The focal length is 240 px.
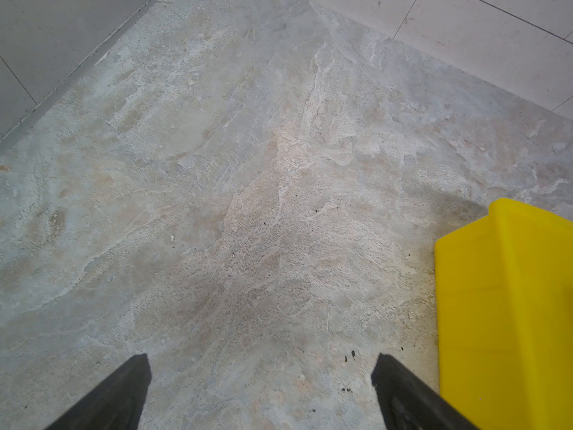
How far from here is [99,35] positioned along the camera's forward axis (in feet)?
0.90

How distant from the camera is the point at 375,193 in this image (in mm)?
278

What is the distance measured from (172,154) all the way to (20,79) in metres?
0.17

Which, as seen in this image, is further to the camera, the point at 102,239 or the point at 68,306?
the point at 102,239

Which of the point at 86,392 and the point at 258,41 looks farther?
the point at 258,41

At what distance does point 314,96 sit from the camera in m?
0.32

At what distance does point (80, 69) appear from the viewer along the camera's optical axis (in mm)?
249

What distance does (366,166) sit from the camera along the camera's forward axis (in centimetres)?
29.1

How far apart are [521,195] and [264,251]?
13.75 inches

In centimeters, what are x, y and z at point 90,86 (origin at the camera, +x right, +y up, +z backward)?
(-20.8, 12.7, -24.1)

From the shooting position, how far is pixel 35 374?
14.3 centimetres

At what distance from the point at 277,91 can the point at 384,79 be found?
173mm

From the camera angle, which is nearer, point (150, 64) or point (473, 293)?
point (473, 293)

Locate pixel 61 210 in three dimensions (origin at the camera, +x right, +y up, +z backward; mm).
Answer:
(-189, 4, -186)

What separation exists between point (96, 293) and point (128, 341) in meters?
0.04

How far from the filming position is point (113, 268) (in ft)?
0.59

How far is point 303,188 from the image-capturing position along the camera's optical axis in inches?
10.07
